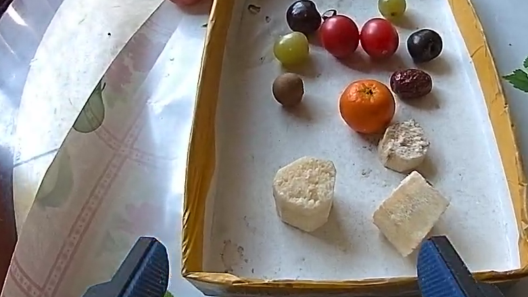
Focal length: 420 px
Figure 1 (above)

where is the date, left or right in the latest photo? right
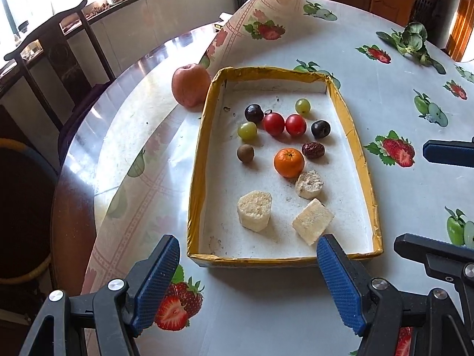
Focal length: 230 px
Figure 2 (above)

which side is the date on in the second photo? right
